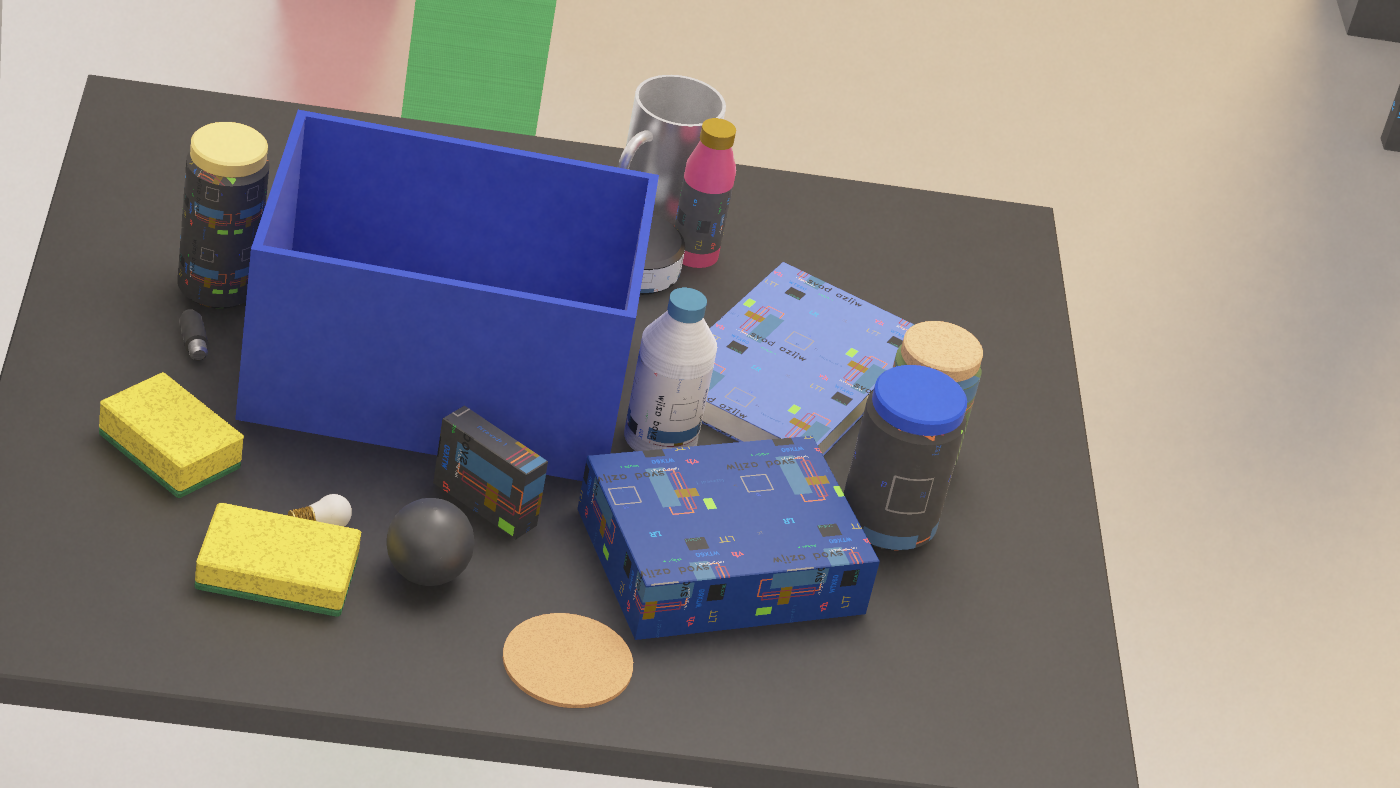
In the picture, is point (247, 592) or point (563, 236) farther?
point (563, 236)

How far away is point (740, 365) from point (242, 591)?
50.4 centimetres

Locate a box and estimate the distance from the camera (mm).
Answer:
[726, 536], 2391 mm

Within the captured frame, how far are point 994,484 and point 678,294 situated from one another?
322 millimetres

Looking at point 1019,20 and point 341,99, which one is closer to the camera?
point 341,99

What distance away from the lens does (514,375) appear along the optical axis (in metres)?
2.44

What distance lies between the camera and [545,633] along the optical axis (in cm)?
235.1

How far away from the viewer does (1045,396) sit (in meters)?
2.69

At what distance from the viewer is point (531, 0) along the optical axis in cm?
380.6

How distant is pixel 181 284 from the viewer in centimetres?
259.8

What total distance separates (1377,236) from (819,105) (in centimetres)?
85.6

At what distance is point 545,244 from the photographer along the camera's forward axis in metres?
2.60

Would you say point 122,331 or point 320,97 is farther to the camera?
point 320,97

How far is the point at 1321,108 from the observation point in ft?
16.12

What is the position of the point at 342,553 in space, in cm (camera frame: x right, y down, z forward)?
(-27.0, 12.0, 234.8)

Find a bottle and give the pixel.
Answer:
(672, 376)

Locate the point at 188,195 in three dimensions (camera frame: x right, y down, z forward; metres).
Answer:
(-0.417, -0.162, 2.542)

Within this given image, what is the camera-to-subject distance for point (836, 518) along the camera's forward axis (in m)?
2.43

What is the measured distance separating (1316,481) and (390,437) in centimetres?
197.7
